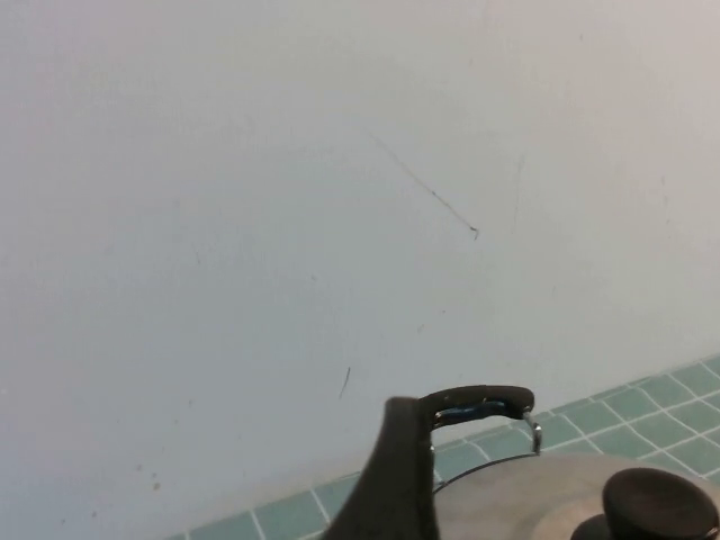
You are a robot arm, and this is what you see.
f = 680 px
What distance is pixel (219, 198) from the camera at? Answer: 43 cm
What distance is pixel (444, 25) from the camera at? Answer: 46 cm
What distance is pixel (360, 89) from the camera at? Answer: 45 cm
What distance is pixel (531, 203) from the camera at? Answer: 56 cm
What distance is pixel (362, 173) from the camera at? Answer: 47 cm
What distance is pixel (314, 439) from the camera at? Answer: 54 cm
